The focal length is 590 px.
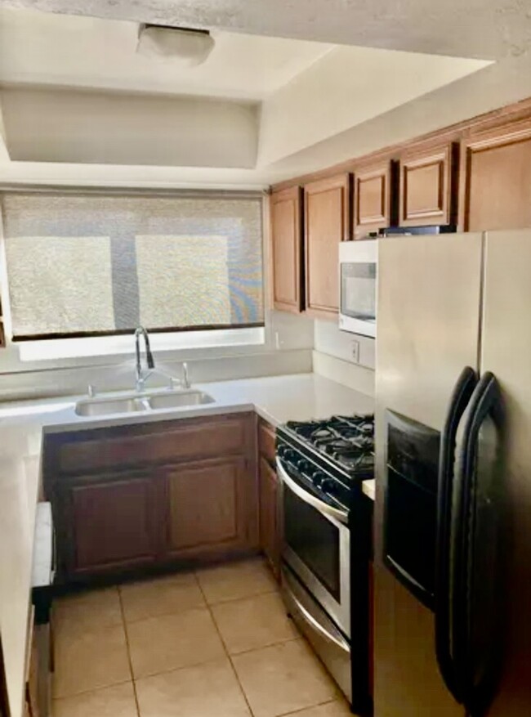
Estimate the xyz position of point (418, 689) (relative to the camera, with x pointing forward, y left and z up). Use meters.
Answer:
(1.58, -0.41, -0.88)

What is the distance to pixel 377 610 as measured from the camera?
180cm

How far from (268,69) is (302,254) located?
43.1 inches

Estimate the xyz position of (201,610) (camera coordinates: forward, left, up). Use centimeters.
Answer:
(290, 31, -123)

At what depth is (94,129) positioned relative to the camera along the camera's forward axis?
267 centimetres

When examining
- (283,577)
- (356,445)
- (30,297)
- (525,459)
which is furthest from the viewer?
(30,297)

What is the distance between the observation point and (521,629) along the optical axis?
3.93 feet

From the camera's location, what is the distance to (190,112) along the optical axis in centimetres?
284

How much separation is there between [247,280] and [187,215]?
1.80 feet

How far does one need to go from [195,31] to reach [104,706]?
2.46 m

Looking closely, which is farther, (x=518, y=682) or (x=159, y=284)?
(x=159, y=284)

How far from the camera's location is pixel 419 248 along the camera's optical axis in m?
1.44

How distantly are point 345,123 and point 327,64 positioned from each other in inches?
12.1

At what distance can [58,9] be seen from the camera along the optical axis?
106 centimetres

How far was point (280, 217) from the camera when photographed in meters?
3.51

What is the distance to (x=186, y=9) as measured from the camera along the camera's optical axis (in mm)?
1062

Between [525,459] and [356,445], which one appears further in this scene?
[356,445]

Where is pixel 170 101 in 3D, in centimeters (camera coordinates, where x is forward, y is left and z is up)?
(279, 45, 121)

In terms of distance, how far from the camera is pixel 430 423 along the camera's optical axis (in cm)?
144

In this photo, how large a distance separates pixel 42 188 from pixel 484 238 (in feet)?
8.97

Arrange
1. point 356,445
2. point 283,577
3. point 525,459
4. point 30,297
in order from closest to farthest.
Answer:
point 525,459
point 356,445
point 283,577
point 30,297

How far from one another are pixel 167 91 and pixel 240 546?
2.33 m
